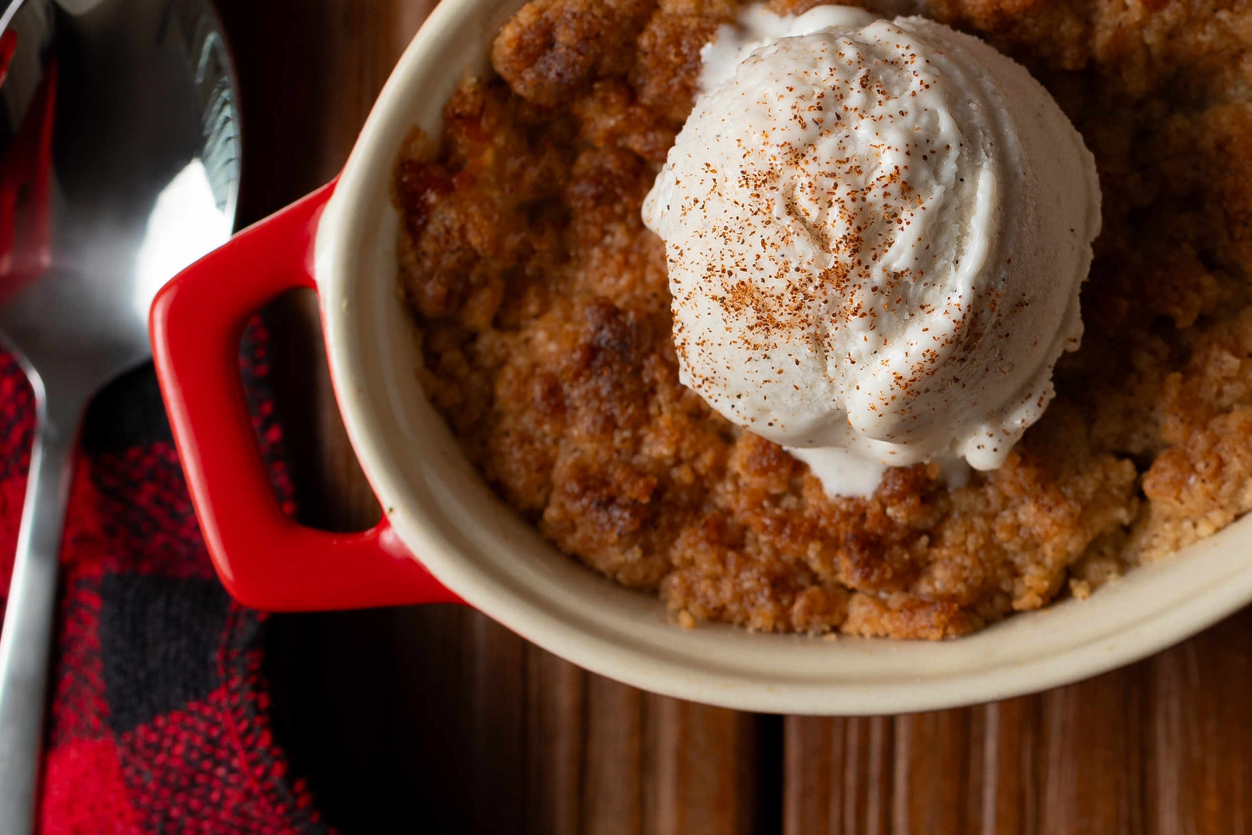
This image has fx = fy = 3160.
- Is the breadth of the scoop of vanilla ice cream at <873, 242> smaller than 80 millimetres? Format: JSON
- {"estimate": true}
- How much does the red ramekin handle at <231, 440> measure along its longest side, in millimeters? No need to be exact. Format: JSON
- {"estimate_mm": 40}
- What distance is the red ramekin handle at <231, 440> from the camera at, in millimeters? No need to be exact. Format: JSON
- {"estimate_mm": 335}
